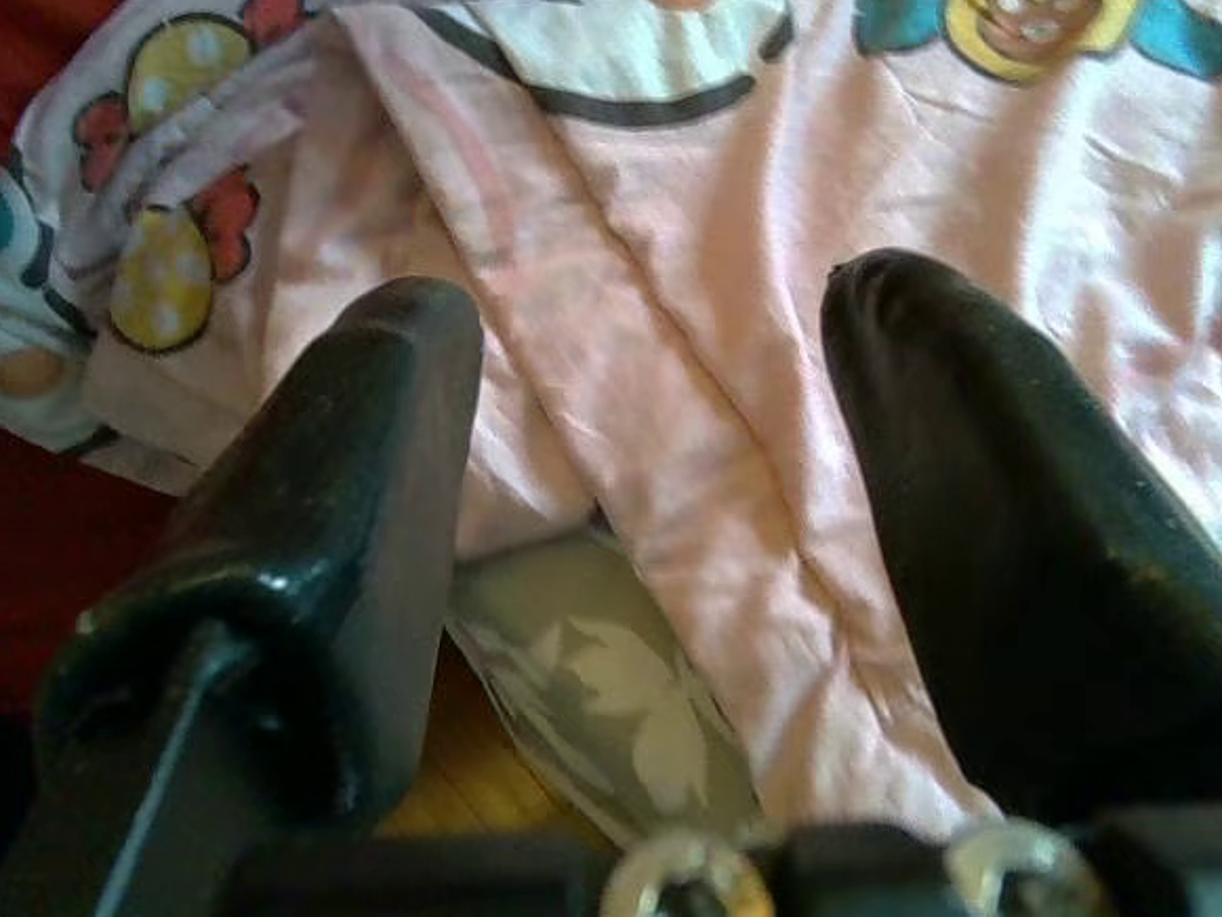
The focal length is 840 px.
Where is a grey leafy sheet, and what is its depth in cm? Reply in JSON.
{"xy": [606, 695], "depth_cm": 30.5}
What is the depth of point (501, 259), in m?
0.297
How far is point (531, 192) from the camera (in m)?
0.299
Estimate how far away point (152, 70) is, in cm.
35.9
